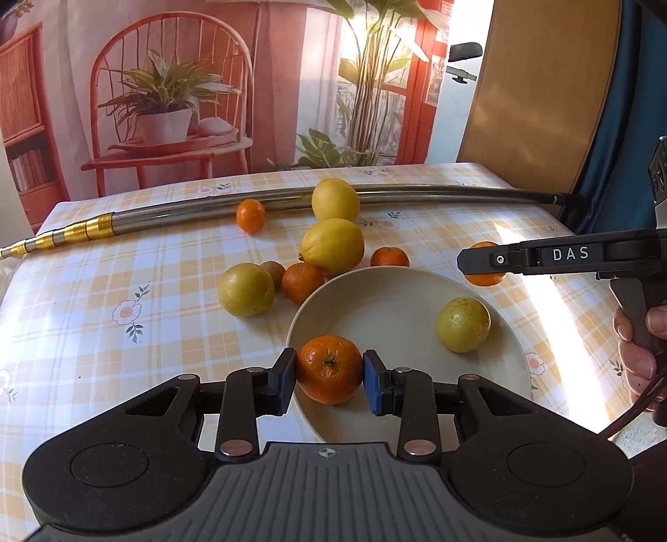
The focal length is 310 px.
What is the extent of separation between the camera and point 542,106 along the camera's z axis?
1.655 feet

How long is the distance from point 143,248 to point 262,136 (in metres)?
0.514

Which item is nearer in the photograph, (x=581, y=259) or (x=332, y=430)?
(x=581, y=259)

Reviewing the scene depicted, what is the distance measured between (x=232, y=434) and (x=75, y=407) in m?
0.217

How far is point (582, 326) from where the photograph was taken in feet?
0.936

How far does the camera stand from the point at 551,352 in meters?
0.258

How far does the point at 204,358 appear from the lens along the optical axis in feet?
0.752

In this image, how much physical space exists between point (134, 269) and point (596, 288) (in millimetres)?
621

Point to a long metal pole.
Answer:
(208, 213)

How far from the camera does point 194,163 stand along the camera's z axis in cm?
69.5

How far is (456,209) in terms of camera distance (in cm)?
45.0

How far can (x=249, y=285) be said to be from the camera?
0.237 metres

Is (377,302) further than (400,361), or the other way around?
(377,302)

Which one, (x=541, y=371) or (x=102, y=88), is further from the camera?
(x=102, y=88)

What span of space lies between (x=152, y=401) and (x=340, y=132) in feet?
2.615

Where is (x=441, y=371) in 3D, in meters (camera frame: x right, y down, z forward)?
(0.092, 0.072, 0.235)

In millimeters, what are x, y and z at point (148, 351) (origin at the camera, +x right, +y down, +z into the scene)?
(-149, 58, 224)

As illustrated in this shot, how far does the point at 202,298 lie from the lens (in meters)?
0.274

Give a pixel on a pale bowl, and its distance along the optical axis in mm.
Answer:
(374, 288), 284 mm
